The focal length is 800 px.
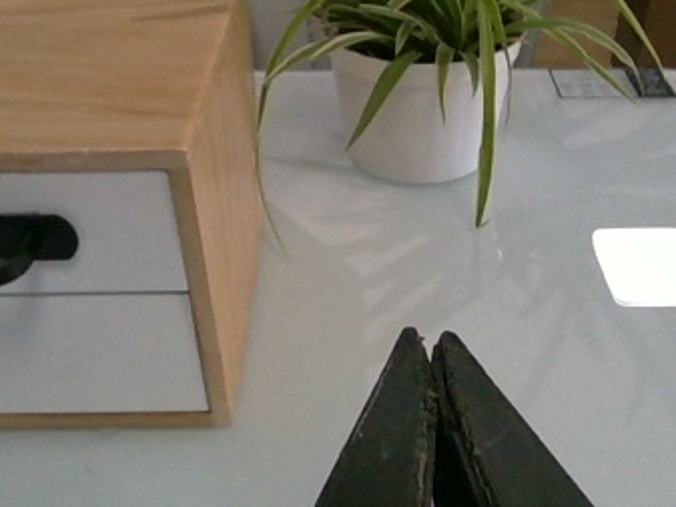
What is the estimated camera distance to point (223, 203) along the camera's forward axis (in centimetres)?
49.0

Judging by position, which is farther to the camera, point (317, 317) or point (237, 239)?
point (317, 317)

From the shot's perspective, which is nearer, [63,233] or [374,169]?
[63,233]

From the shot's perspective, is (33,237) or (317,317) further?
(317,317)

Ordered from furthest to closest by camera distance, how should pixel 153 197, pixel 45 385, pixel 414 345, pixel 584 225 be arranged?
1. pixel 584 225
2. pixel 45 385
3. pixel 153 197
4. pixel 414 345

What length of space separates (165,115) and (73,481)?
232mm

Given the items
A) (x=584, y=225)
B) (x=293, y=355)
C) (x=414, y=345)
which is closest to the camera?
(x=414, y=345)

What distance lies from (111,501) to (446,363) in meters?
0.436

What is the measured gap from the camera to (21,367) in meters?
0.485

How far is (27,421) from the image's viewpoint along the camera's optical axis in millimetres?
518

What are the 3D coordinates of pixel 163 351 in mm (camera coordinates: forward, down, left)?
(476, 56, 101)

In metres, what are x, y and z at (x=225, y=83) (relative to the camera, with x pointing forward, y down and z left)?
(0.500, -0.108, 0.071)

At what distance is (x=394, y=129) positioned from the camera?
2.254 ft

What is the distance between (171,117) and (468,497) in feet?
1.193

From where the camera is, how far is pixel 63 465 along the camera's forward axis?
50.3cm

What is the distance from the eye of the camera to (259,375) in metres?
0.561

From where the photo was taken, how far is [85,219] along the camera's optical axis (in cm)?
41.6

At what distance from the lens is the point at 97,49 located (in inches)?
19.11

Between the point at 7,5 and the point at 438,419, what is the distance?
0.560 metres

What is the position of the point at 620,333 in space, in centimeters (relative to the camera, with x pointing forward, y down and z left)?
(59.1, 5.9, -20.9)

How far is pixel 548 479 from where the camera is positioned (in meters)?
0.075

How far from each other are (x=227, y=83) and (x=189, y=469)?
0.791 feet

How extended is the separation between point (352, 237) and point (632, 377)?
0.253 metres
